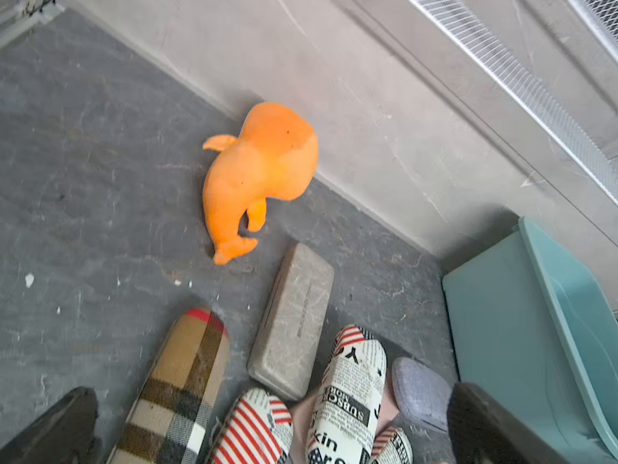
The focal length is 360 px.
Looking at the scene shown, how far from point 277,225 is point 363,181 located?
0.231m

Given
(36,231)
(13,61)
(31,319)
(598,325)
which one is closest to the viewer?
(31,319)

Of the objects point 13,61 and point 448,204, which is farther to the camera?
point 448,204

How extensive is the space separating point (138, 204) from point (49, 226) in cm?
8.9

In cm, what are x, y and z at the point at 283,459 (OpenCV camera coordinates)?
(-2.5, 18.8, 33.8)

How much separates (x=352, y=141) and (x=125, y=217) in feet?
1.258

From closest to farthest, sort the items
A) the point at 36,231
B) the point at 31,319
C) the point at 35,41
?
the point at 31,319 < the point at 36,231 < the point at 35,41

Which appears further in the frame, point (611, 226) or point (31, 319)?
point (611, 226)

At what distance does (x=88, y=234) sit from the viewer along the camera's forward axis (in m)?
0.339

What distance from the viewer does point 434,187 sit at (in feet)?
2.188

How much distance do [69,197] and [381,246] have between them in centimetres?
48.1

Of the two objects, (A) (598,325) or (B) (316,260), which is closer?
(B) (316,260)

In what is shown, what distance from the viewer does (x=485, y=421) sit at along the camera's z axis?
3.50 inches

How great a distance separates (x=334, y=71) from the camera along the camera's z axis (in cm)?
53.0

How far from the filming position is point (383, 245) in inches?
25.72

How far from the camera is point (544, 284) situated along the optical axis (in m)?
0.539

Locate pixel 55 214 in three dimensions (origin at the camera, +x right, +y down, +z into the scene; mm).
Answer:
(-245, -16, 327)

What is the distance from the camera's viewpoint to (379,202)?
0.703 meters

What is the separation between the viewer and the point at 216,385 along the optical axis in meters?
0.327

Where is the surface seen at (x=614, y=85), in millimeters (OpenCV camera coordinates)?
(397, -182, 504)

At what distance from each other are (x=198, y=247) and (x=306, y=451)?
222 millimetres

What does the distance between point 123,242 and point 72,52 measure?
254mm

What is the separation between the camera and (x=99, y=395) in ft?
0.968
